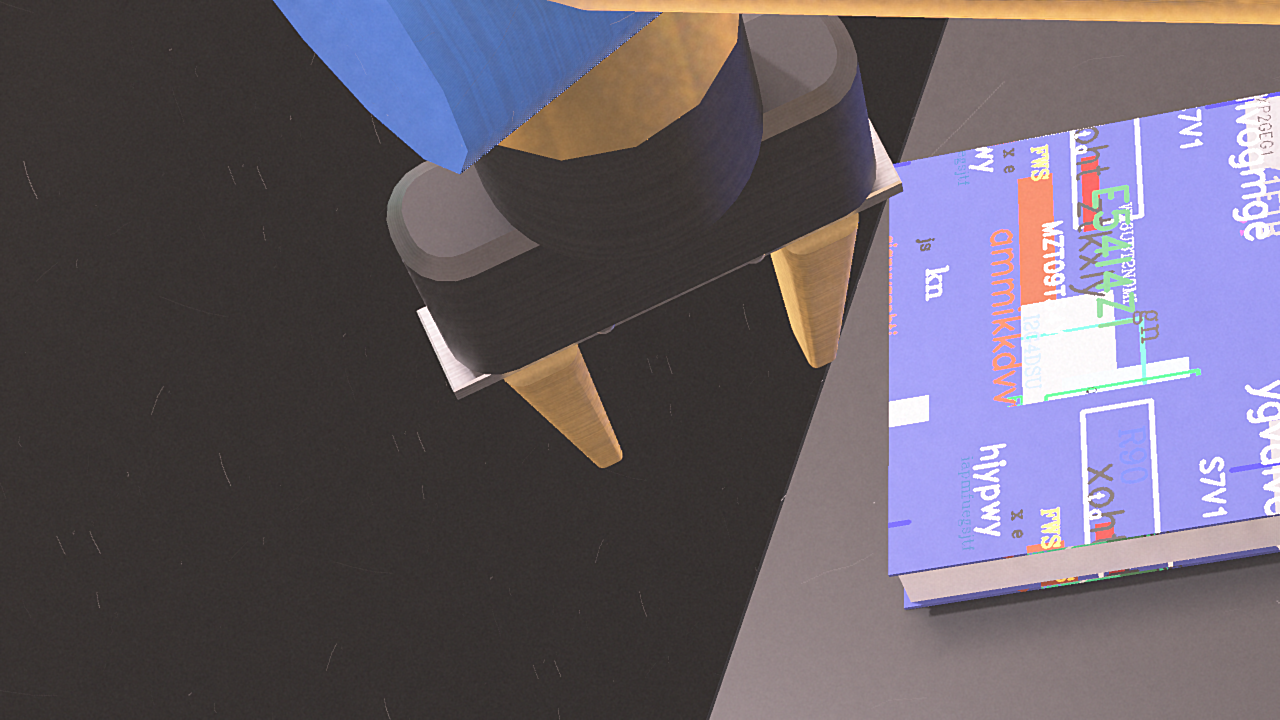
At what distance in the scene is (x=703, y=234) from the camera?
758 millimetres

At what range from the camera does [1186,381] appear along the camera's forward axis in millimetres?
1046

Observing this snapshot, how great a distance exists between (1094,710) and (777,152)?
0.316 m

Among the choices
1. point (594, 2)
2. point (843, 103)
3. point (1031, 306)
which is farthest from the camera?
point (1031, 306)

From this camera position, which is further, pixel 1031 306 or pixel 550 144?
pixel 1031 306

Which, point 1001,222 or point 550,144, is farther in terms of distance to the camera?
point 1001,222

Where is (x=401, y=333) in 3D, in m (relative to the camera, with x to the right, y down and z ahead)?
(-0.100, -0.011, 1.607)

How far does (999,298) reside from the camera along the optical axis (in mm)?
1086

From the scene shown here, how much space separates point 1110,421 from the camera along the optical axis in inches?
41.18

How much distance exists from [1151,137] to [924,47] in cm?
102.8

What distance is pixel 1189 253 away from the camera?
1.074m

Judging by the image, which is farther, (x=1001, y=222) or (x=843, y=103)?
(x=1001, y=222)

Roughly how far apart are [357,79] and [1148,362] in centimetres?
47.0

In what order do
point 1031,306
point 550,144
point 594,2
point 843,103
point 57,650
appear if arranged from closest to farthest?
1. point 594,2
2. point 550,144
3. point 843,103
4. point 1031,306
5. point 57,650

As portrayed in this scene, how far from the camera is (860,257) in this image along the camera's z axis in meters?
2.058

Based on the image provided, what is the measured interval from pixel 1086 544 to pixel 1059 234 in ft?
0.362

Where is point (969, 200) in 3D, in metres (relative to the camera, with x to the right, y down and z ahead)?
(0.096, -0.046, 1.113)

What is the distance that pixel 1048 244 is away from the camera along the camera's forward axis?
3.585ft

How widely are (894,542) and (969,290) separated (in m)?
0.088

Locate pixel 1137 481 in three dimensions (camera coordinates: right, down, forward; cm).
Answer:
(13.4, 3.3, 103.0)

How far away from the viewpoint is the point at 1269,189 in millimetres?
1079

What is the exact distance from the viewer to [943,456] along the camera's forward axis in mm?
1057

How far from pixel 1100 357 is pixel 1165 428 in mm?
33
